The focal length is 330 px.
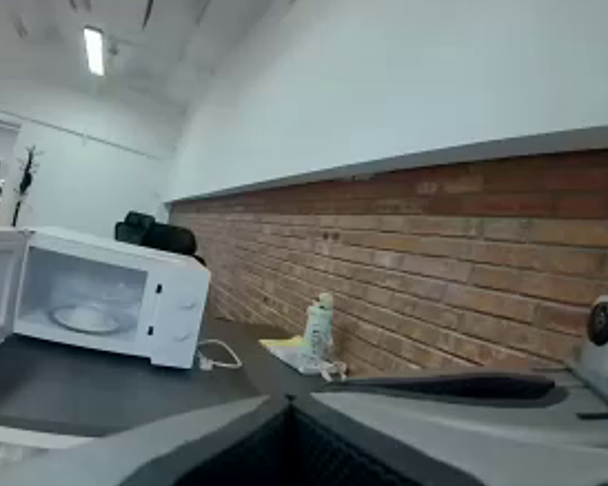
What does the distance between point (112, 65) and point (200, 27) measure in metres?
1.818

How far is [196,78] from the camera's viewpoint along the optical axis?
3987 mm

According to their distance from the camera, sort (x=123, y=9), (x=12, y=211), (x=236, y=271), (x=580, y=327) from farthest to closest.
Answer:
(x=12, y=211) → (x=123, y=9) → (x=236, y=271) → (x=580, y=327)

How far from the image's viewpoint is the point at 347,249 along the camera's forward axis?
4.010 feet

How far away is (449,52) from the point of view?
774 mm

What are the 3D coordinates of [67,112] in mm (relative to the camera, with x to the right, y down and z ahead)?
(-3407, -1884, 4001)

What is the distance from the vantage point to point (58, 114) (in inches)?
154.90

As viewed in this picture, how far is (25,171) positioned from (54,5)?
2253mm

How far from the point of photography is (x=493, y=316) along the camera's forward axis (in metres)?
0.723

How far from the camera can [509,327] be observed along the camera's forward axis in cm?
68.6

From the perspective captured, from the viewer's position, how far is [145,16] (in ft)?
8.036

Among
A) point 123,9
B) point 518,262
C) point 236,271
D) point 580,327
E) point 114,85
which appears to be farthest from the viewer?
point 114,85

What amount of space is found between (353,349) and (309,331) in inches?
6.19

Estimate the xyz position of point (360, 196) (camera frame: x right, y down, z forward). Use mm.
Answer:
(208, -170, 1213)

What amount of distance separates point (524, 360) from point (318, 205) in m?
0.990

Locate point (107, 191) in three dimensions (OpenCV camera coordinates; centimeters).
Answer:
(-284.9, -73.0, 438.8)

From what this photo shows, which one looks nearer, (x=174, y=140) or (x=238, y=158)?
(x=238, y=158)

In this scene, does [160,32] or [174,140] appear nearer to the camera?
[160,32]

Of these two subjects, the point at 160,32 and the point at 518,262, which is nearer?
the point at 518,262

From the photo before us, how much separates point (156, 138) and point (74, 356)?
4.768 metres

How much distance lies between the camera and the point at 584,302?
0.559 m

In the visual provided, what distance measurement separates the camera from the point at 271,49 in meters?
2.070

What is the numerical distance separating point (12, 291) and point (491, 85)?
1.139 m
